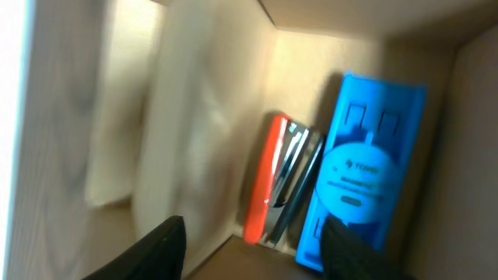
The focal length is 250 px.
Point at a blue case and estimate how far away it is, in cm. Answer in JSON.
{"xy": [372, 132], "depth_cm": 16.7}
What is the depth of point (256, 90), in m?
0.197
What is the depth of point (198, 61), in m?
0.125
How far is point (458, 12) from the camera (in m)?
0.128
